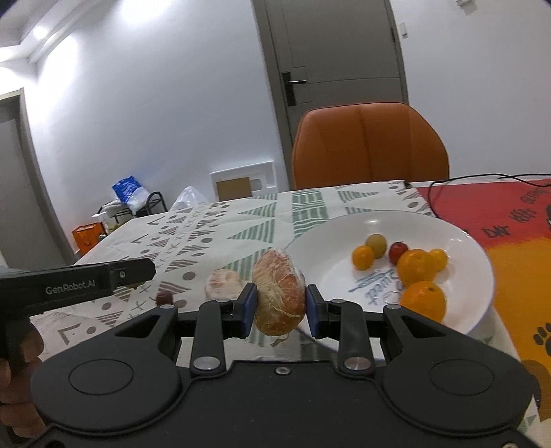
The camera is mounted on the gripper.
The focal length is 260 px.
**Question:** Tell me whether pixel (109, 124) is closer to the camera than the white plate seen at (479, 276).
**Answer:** no

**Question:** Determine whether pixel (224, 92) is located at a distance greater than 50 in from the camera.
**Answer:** yes

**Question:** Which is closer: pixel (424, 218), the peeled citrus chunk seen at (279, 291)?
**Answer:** peeled citrus chunk seen at (279, 291)

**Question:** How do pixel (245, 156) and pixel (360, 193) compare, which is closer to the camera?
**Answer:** pixel (360, 193)

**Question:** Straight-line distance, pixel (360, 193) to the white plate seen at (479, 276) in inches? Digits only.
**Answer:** 12.0

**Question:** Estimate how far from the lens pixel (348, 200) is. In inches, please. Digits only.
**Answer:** 17.3

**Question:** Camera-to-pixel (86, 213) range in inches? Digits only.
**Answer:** 80.0

